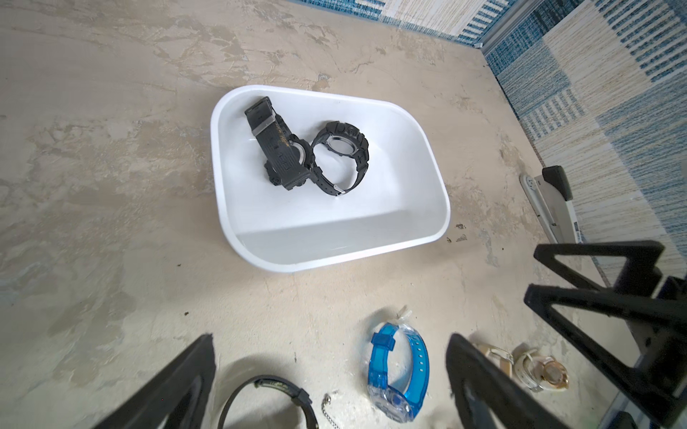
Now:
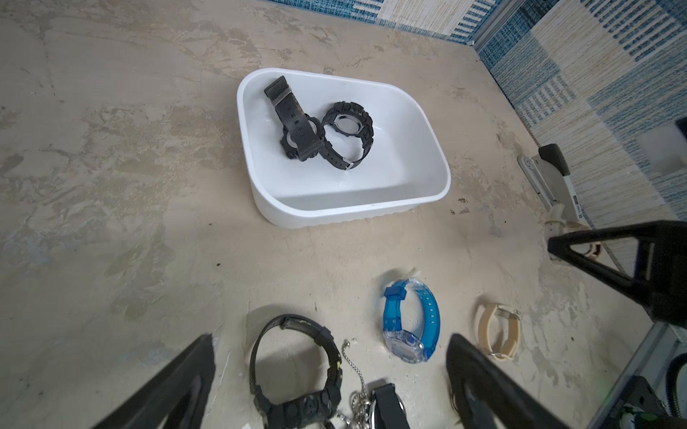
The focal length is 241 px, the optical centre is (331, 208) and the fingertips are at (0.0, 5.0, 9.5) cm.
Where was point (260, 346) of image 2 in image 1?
[230, 408]
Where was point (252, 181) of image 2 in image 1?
[222, 227]
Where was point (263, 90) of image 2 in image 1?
[244, 111]
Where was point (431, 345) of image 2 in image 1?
[418, 400]
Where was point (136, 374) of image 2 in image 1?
out of view
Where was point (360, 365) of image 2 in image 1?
[340, 423]
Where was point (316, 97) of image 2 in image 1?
[307, 116]
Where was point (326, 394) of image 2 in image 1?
out of view
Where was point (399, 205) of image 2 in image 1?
[393, 247]
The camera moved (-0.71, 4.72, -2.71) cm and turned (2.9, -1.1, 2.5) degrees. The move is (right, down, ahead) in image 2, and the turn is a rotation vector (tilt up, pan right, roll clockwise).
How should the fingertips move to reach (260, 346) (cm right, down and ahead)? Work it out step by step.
Same point in image 1: (230, 408)
Lens distortion: small
Without the rotation = (230, 408) rotated by (-2.9, 1.1, -2.5) degrees = (240, 432)
Shift in y = 432 - 346 = 86 px
Pixels from centre = 432 - 208 = 224 px
Depth = (focal length × move down - pixels from centre × move ahead) / shift = (241 × 4.72 - 224 × (-2.71)) / 86 = (1137.52 - (-607.04)) / 86 = 1744.56 / 86 = 20.3 cm
Right of the camera ≈ -6.0 cm
Down from the camera ≈ 10.9 cm
Offset = (right, down, depth) - fingertips = (-6.0, 10.9, 20.3) - (0.0, 5.0, 9.5) = (-6.0, 5.9, 10.8) cm
Between the fingers? no
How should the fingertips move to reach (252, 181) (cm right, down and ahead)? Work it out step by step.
Same point in image 1: (222, 227)
Lens distortion: small
Without the rotation = (222, 227) rotated by (-2.9, 1.1, -2.5) degrees = (228, 244)
Shift in y = 244 - 181 = 63 px
Pixels from centre = 244 - 208 = 36 px
Depth = (focal length × move down - pixels from centre × move ahead) / shift = (241 × 4.72 - 36 × (-2.71)) / 63 = (1137.52 - (-97.56)) / 63 = 1235.08 / 63 = 19.6 cm
Right of the camera ≈ -6.5 cm
Down from the camera ≈ -2.0 cm
Offset = (right, down, depth) - fingertips = (-6.5, -2.0, 19.6) - (0.0, 5.0, 9.5) = (-6.5, -7.0, 10.1) cm
Between the fingers? no
